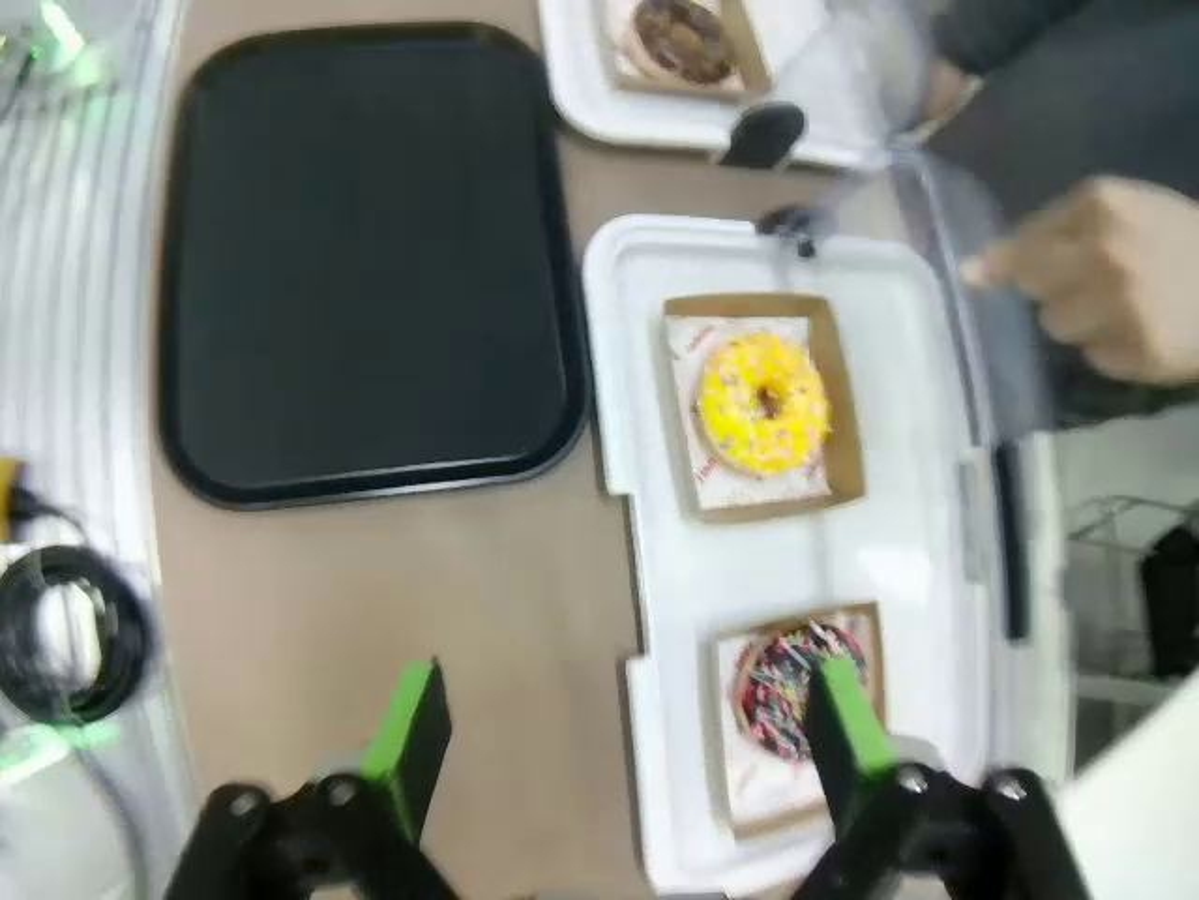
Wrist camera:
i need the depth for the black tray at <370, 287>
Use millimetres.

around 393 millimeters

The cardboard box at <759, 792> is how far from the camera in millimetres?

around 408 millimeters

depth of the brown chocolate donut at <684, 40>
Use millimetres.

around 448 millimeters

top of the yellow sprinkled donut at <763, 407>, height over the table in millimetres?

around 44 millimeters

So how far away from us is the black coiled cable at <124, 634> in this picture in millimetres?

around 417 millimeters

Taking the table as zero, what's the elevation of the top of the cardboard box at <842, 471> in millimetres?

around 31 millimeters

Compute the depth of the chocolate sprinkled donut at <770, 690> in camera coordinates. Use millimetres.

around 393 millimeters

